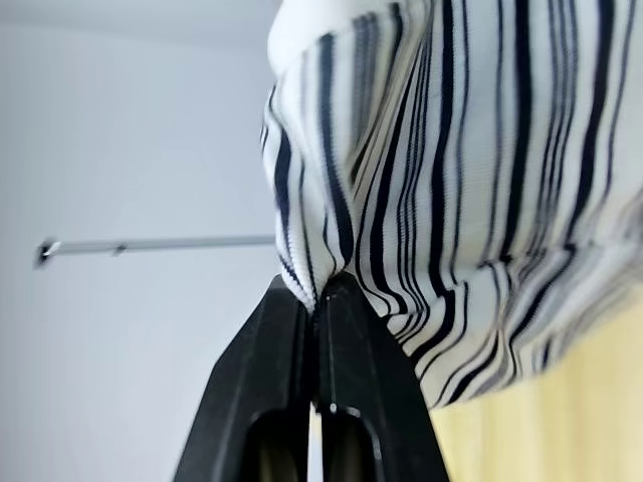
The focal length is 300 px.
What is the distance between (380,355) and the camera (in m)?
0.060

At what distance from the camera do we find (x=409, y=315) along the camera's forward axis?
0.366ft

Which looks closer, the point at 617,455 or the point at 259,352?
the point at 259,352

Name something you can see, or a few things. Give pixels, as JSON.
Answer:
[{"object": "slim metal rod", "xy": [160, 243]}, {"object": "plain pale wall", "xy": [131, 121]}]

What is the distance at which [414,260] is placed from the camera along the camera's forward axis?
11.1cm

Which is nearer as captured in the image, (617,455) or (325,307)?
(325,307)

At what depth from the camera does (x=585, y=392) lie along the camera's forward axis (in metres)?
0.217

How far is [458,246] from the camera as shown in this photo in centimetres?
11.8

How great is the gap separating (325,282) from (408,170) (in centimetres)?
5.4

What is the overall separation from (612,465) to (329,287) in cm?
27.6

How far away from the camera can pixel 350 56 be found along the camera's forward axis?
67mm

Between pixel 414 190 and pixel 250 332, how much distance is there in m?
0.075

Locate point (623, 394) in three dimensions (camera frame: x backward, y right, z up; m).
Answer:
(-0.192, 0.193, -0.088)

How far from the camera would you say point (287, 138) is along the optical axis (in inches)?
2.93

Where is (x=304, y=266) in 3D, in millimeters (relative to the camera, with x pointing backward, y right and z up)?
(-71, -4, -2)

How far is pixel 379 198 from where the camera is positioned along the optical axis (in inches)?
3.90

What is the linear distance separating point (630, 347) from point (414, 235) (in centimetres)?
17.8
